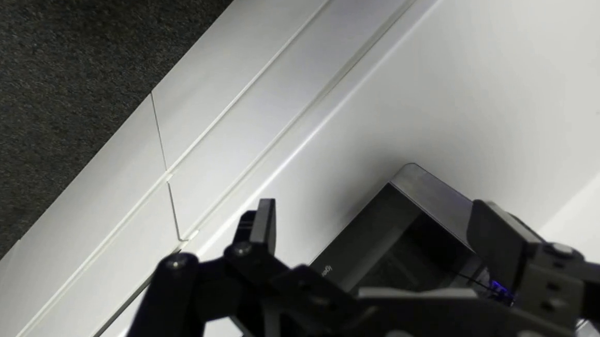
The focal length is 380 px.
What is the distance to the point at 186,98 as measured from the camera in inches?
36.60

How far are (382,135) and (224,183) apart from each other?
0.737ft

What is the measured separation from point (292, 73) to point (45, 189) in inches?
48.67

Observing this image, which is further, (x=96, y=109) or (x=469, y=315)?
(x=96, y=109)

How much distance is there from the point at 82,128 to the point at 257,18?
0.815 metres

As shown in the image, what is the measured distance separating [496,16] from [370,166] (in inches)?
9.59

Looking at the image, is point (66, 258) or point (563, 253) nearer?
point (563, 253)

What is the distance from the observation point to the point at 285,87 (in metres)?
0.573

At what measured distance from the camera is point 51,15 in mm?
1150

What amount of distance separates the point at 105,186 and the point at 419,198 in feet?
2.599

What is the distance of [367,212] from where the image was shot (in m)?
0.530

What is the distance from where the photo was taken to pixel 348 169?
493 millimetres

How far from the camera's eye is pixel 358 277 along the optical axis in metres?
0.553

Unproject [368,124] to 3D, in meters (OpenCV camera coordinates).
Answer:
(0.086, -0.055, 0.474)

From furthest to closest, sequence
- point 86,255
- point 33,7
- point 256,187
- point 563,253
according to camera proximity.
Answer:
1. point 33,7
2. point 86,255
3. point 256,187
4. point 563,253

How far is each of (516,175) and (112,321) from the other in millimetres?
665

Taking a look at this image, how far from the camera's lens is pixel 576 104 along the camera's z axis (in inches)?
24.02

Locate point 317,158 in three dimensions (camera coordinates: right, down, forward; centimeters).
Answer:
(2.2, -1.2, 46.9)

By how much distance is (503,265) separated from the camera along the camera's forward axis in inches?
5.39

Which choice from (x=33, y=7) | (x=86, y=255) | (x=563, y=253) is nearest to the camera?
(x=563, y=253)

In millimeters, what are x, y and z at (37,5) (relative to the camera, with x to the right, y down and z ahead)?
(-769, -477, 1128)

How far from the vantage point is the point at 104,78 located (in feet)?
4.222

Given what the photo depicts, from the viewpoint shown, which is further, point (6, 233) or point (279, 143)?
point (6, 233)
